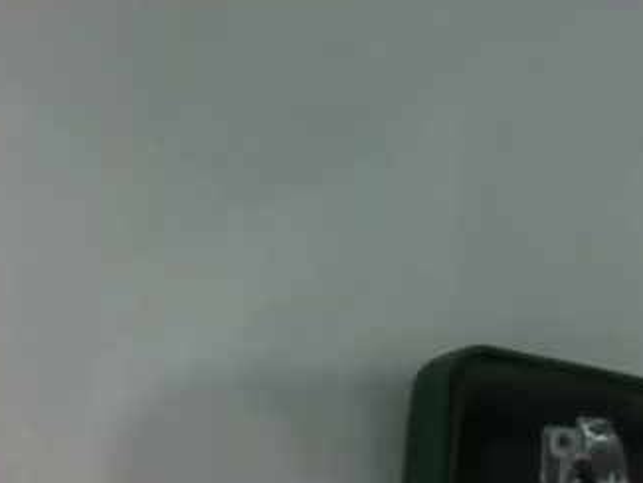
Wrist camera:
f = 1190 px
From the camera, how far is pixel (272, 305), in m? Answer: approximately 0.232 metres
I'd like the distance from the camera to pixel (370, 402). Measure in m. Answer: approximately 0.235 metres
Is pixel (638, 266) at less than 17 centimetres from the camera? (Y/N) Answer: N
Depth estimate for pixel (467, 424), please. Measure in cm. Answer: approximately 23.0 centimetres
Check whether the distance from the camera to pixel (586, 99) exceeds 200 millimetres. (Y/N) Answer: Y
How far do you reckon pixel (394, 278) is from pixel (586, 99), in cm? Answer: approximately 6.9 centimetres
